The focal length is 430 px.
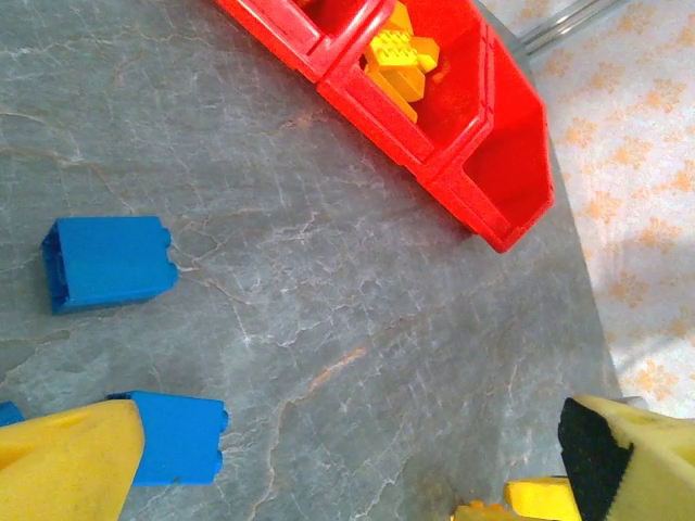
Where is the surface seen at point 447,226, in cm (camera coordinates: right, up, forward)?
(10.1, 3.4, 40.9)

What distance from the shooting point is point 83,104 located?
204 millimetres

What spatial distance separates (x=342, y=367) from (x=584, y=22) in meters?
0.796

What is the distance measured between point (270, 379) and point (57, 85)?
0.587 feet

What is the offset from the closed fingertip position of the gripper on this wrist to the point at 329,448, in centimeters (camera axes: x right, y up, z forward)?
(-0.9, -7.5, 15.6)

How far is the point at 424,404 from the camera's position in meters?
0.317

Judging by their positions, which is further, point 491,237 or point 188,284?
point 491,237

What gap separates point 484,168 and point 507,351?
0.650 feet

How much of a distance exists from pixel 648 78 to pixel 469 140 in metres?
0.552

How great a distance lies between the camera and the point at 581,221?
0.732 m

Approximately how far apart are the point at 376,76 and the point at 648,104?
0.576 meters

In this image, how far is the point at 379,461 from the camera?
27.2 cm

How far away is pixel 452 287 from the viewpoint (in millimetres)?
385

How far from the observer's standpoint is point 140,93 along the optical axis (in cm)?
22.6

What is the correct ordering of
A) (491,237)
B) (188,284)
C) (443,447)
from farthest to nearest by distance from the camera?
(491,237), (443,447), (188,284)

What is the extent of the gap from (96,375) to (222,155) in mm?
136

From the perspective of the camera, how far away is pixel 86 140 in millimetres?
200

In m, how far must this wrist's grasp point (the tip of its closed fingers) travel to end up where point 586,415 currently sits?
0.047

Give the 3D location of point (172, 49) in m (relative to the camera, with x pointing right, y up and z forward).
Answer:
(-0.099, 0.124, 0.247)

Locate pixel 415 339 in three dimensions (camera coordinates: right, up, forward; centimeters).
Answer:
(5.6, -6.0, 33.0)

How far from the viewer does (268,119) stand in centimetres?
28.5

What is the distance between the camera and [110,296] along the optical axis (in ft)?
0.532

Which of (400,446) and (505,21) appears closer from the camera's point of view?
(400,446)

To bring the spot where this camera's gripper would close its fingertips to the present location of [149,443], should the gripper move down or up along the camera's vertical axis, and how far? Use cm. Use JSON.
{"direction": "down", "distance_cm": 3.3}

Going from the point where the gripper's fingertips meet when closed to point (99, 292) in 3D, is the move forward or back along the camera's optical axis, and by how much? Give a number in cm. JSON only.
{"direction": "forward", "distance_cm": 6.5}

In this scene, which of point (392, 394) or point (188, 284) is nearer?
point (188, 284)

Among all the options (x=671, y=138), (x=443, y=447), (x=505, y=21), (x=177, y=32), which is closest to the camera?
(x=177, y=32)
